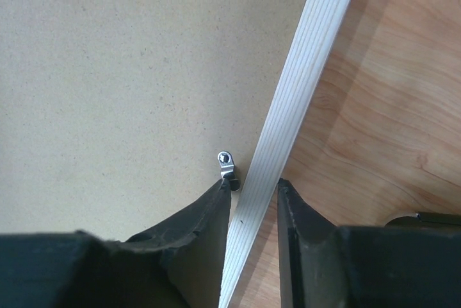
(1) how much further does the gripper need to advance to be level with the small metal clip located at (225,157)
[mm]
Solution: 12 mm
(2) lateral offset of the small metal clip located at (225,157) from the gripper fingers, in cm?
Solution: left: 1.4 cm
